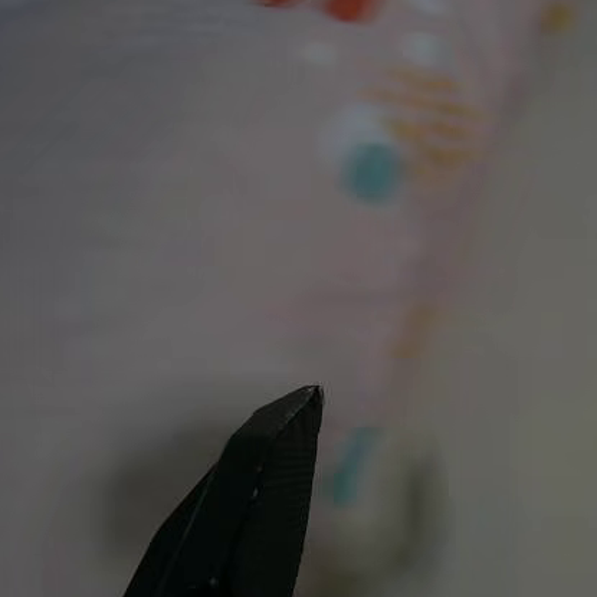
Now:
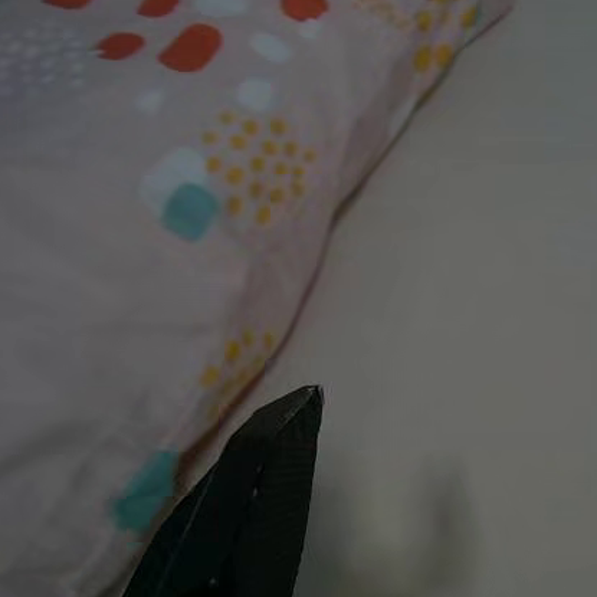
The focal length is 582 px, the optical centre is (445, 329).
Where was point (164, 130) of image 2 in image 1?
[338, 84]
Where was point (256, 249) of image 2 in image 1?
[434, 214]
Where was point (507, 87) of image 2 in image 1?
out of view
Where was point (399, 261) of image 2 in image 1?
[514, 229]
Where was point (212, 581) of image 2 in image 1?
on the gripper
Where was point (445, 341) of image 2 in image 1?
[570, 313]
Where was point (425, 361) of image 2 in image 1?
[552, 333]
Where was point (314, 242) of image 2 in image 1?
[472, 208]
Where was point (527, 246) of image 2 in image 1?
out of view
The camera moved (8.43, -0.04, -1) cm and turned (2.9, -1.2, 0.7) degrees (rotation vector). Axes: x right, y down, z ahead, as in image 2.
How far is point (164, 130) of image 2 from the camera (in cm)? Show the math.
In image 1: (338, 84)
Lens distortion: small
Corrected for the turn = (338, 84) rotated by (-2.9, 1.2, -0.7) degrees = (350, 120)
Shift in x = 350 − 164 = 186 px
Pixels from centre = 350 − 445 = -95 px
Depth = (focal length × move right − pixels from centre × move ahead) ÷ shift = (582 × 8.43 − (-95) × (-1)) ÷ 186 = (4906.26 − 95) ÷ 186 = 4811.26 ÷ 186 = 25.9 cm
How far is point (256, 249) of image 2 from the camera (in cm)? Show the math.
In image 1: (434, 214)
Lens distortion: small
Corrected for the turn = (434, 214) rotated by (-2.9, 1.2, -0.7) degrees = (445, 244)
Shift in x = 445 − 256 = 189 px
Pixels from centre = 445 − 445 = 0 px
Depth = (focal length × move right − pixels from centre × move ahead) ÷ shift = (582 × 8.43 − 0 × (-1)) ÷ 189 = (4906.26 − 0) ÷ 189 = 4906.26 ÷ 189 = 26.0 cm
